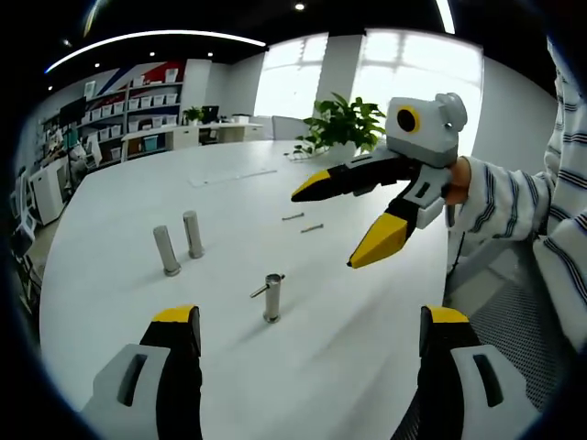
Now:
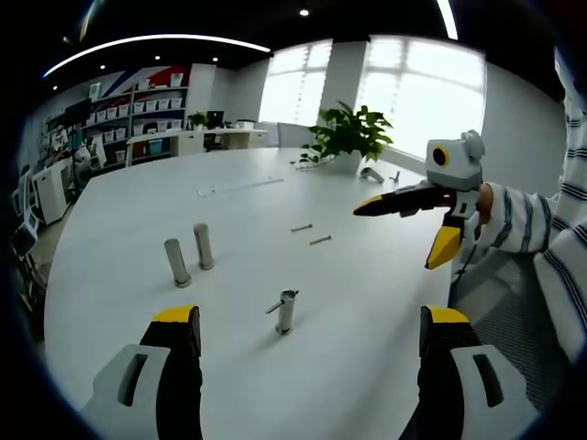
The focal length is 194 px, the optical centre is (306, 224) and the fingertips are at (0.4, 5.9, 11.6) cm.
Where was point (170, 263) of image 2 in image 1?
[159, 252]
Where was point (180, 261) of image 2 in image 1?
[169, 250]
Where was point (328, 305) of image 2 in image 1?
[318, 292]
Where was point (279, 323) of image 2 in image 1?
[267, 310]
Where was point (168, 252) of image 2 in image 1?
[157, 241]
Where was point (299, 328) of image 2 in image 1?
[288, 315]
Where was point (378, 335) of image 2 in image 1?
[369, 322]
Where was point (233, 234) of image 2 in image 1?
[223, 223]
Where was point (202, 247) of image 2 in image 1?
[191, 236]
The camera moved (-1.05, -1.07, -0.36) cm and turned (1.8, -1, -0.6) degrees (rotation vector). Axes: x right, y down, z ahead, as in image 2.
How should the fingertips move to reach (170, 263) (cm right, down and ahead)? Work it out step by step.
In image 1: (159, 252)
Lens distortion: too large to triangulate
Depth ≈ 19.1 cm
Right of the camera ≈ -16.7 cm
Down from the camera ≈ 4.8 cm
From the fingertips = (right, down, depth) - fingertips = (-16.7, 4.8, 19.1) - (0.4, 5.9, 11.6) = (-17.1, -1.1, 7.5) cm
Is that point where the fingertips would close? no
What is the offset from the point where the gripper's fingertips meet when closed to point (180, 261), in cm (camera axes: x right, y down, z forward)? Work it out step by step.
In image 1: (169, 250)
Lens distortion: too large to triangulate
Depth ≈ 19.6 cm
Right of the camera ≈ -15.4 cm
Down from the camera ≈ 4.5 cm
From the fingertips = (right, down, depth) - fingertips = (-15.4, 4.5, 19.6) - (0.4, 5.9, 11.6) = (-15.8, -1.4, 8.0) cm
Is that point where the fingertips would close? no
